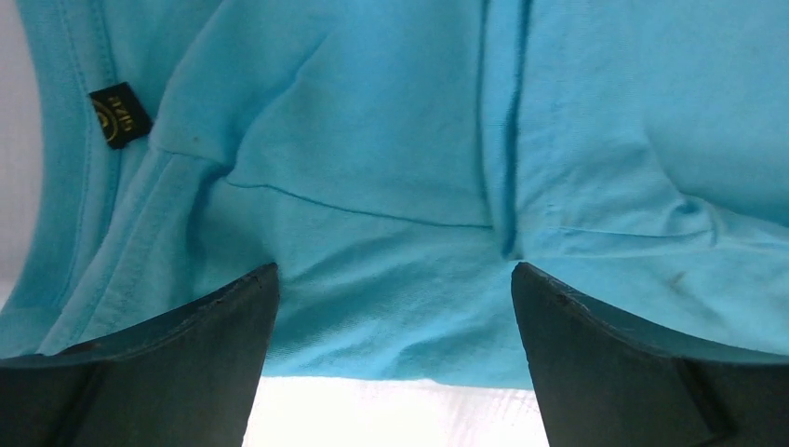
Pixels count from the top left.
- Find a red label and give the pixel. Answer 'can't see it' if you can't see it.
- can't see it
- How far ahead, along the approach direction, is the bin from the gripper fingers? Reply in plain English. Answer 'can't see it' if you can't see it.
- can't see it
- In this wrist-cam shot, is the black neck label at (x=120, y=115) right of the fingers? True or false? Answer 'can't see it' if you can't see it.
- False
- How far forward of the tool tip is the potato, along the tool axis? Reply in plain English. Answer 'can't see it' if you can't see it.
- can't see it
